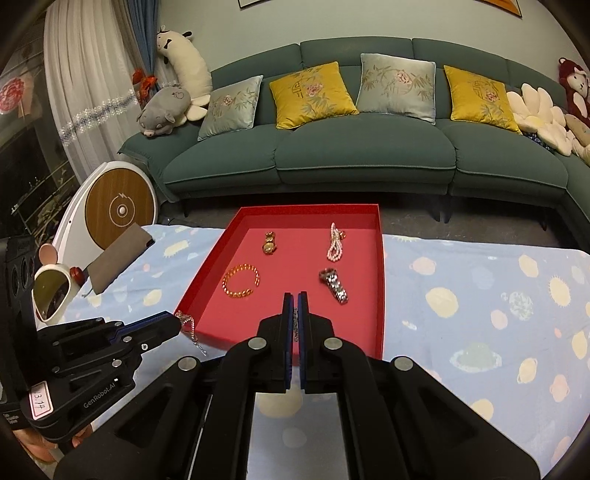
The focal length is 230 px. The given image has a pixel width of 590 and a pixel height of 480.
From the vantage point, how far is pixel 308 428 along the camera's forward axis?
164 mm

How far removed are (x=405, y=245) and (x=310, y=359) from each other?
29.5 cm

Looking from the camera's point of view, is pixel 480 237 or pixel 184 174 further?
pixel 184 174

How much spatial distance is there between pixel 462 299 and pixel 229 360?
28.8 cm

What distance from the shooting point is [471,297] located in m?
0.224

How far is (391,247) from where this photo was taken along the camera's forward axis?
1.058 feet

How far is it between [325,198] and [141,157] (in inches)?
42.99

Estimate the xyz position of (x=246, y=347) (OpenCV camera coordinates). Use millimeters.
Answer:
(-18, 39, 75)

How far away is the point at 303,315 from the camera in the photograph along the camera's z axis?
100mm

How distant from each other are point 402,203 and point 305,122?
0.622 metres

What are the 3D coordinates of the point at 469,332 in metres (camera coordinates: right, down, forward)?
(0.206, 0.109, 0.193)

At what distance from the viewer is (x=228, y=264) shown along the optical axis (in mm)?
362

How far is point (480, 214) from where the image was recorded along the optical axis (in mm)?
829

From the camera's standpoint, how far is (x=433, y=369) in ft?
0.587

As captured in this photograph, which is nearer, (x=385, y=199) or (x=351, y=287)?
(x=351, y=287)

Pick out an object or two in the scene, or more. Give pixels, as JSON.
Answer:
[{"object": "fine chain", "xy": [295, 325]}]

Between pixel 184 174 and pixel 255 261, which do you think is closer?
pixel 255 261

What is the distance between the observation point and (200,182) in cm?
101.8
